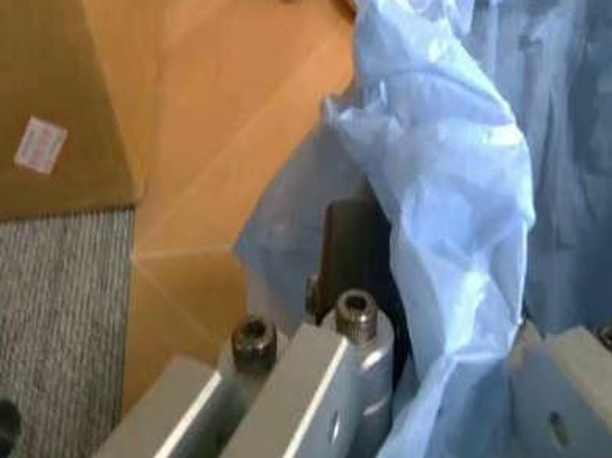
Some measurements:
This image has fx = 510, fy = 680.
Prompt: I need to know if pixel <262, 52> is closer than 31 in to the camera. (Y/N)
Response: Y.

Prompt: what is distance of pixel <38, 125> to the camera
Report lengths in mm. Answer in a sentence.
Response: From the lens, pixel <38, 125> is about 417 mm away.

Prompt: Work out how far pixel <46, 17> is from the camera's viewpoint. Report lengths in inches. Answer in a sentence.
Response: Pixel <46, 17> sits 14.0 in from the camera.

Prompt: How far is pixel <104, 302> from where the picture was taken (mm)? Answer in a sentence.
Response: The range from the camera to pixel <104, 302> is 463 mm.

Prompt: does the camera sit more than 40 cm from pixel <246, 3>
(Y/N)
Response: Y.

